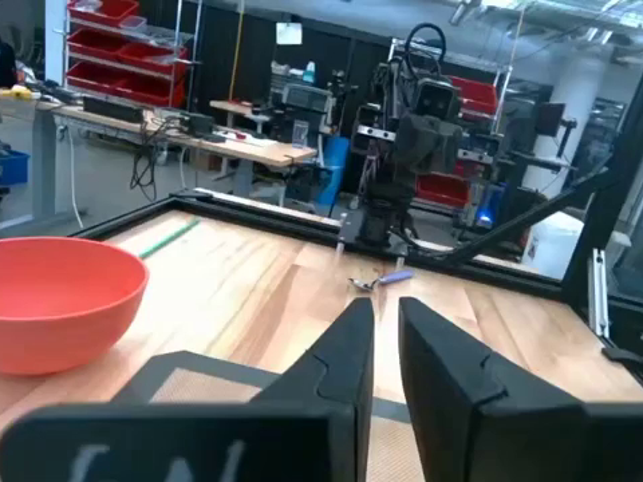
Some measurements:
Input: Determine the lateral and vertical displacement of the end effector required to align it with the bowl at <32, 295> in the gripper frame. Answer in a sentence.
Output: To line the gripper up with the bowl at <32, 295> in its own frame, it should move 29.7 cm to the left and 12.0 cm down.
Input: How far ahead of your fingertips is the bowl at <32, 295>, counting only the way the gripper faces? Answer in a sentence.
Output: Counting only the direction the gripper points, the bowl at <32, 295> is ahead of the jaw tips by 25.2 cm.
